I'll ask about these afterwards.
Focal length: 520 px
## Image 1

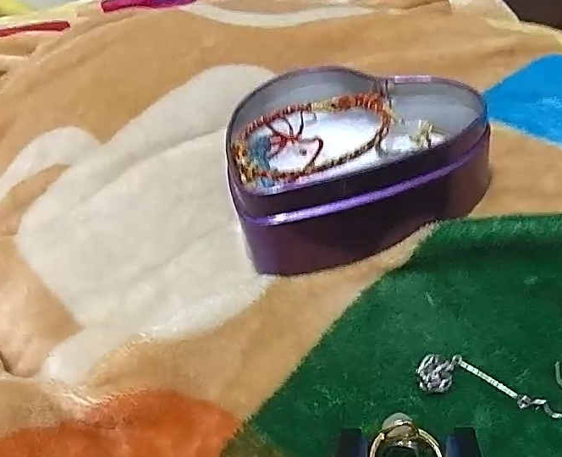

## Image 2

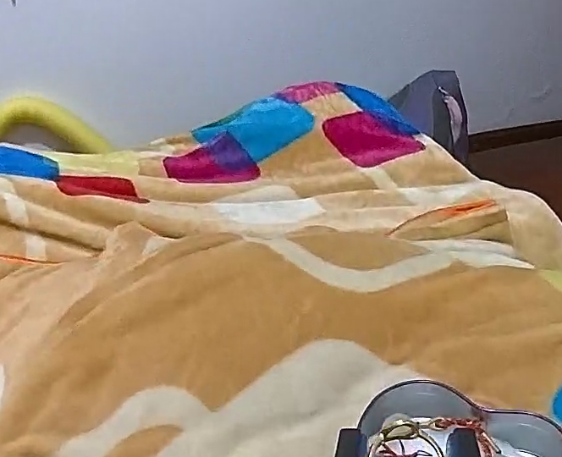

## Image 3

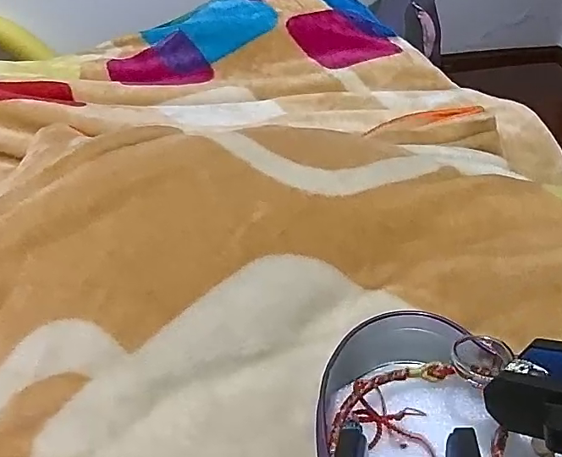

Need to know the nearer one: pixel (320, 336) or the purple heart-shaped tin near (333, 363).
It looks like the purple heart-shaped tin near (333, 363) is nearer.

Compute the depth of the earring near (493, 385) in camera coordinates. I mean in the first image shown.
Close to 0.130m.

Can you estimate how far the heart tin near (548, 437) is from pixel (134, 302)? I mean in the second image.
Close to 0.252m.

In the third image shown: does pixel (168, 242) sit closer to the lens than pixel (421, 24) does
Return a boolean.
true

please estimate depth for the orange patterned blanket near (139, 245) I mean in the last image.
Its depth is about 0.231m.

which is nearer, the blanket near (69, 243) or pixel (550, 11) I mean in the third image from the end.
The blanket near (69, 243) is the nearer one.

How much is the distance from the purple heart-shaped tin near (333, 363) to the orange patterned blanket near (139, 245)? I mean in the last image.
roughly 0.110m

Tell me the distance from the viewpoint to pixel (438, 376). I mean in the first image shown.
The depth is 0.134m.

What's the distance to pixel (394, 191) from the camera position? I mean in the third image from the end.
0.163m, roughly.

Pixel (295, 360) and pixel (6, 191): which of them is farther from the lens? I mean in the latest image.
pixel (6, 191)

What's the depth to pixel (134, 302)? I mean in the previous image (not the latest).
0.322m.

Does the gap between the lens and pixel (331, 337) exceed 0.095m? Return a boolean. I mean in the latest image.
true

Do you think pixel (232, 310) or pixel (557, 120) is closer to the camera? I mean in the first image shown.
The closer one is pixel (232, 310).

